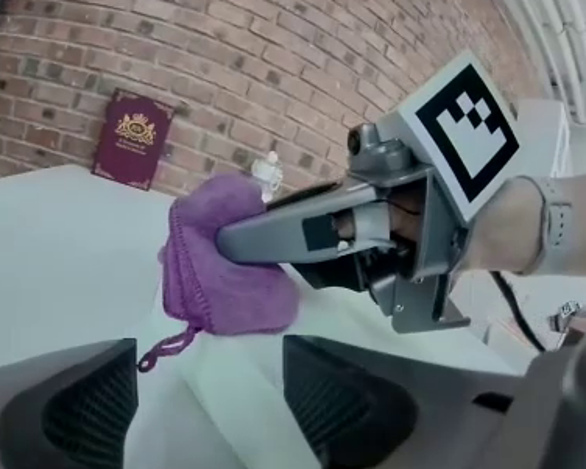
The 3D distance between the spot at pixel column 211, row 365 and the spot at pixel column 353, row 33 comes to 36 in.
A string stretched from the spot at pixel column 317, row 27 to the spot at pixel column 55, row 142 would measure 32 in.
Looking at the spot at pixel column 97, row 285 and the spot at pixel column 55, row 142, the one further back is the spot at pixel column 55, row 142.
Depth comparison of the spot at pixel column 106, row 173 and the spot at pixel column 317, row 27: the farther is the spot at pixel column 317, row 27.
